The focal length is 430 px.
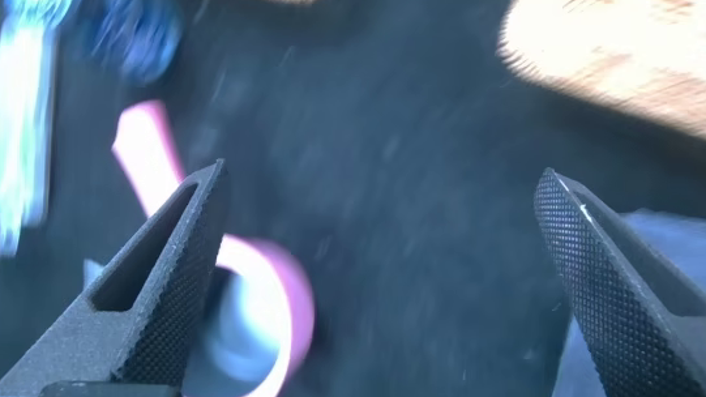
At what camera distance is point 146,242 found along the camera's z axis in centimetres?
9.3

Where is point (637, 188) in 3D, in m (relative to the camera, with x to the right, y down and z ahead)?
(0.151, -0.005, 0.223)

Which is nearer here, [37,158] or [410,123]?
[410,123]

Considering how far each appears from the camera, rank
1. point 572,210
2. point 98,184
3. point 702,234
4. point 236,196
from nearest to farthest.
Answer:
point 572,210
point 702,234
point 236,196
point 98,184

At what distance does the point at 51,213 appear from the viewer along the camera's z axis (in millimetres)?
297

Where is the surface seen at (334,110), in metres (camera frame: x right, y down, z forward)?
(-0.011, -0.054, 0.259)

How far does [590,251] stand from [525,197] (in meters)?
0.143

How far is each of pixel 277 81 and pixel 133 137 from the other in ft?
0.307

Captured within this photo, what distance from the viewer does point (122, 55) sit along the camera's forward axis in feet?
0.866

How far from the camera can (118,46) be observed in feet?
0.824

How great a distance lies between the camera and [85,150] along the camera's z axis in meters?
0.294

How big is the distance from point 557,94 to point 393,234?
4.73 inches

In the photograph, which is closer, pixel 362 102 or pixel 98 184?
pixel 362 102

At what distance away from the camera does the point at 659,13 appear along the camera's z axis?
22.1 centimetres

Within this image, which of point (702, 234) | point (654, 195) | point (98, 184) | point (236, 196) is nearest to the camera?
point (702, 234)

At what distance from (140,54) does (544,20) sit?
23.5cm

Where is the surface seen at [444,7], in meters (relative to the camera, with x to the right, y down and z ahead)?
(0.054, -0.112, 0.249)

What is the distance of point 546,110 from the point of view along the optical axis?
235 mm

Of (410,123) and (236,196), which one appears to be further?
(236,196)

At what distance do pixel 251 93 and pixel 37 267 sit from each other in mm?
198

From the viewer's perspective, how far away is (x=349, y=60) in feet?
0.851

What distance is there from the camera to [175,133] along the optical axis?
28.1 centimetres
